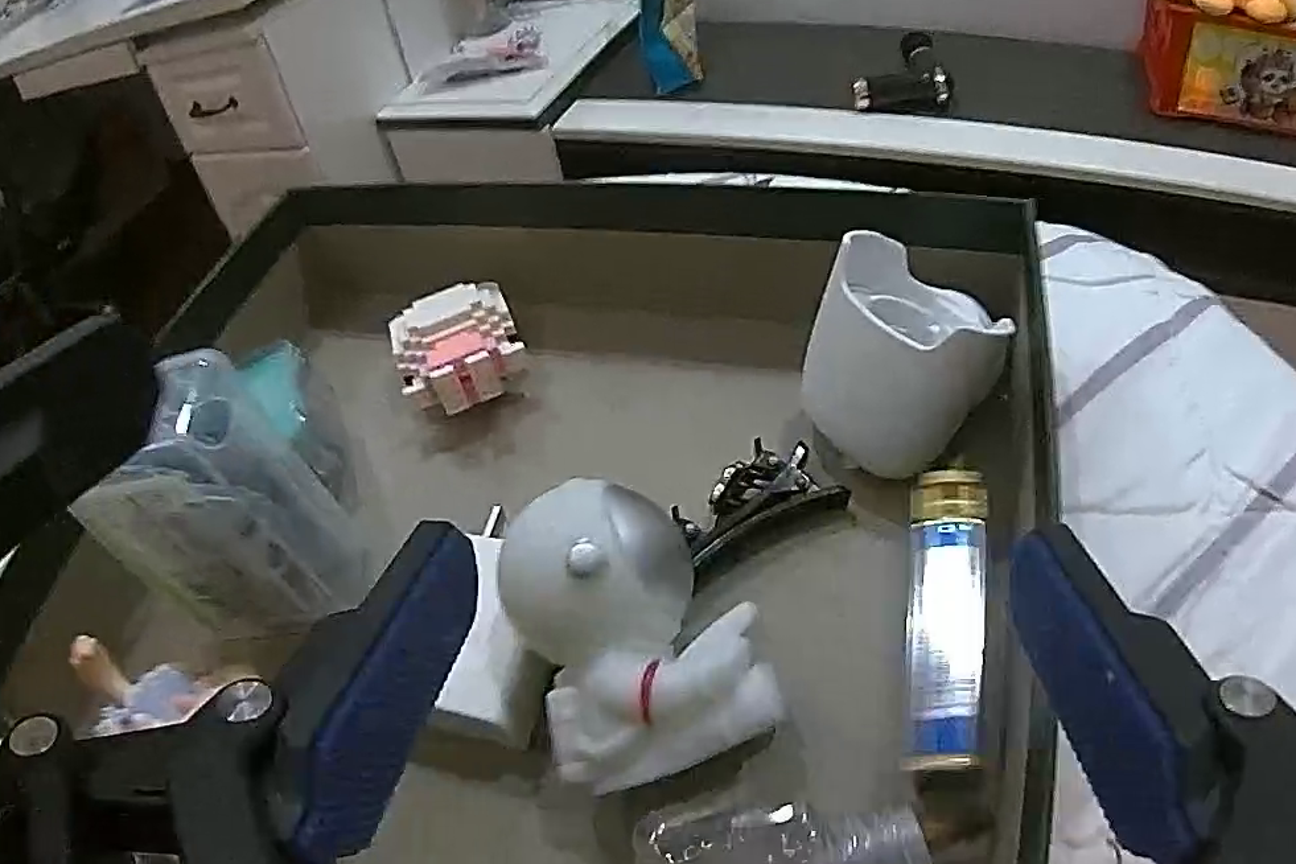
Question: Could a parallel gripper set to 2 centimeters close around the white cup?
Answer: no

Question: Say which is nearer to the lens: the white cup or the astronaut.
Answer: the astronaut

Question: which is nearer, the tray or the slim blue box
Answer: the slim blue box

Question: I'd like to know which is nearer the camera: the pink block toy or the black hair clip.
Answer: the black hair clip

